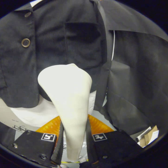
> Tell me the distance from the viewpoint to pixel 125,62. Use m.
0.584 m
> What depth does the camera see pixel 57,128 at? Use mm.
84 mm
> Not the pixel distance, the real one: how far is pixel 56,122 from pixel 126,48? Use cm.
66.6 cm
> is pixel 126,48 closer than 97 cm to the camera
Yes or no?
yes
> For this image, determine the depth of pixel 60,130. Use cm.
8.2 cm
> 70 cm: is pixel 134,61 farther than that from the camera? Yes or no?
no
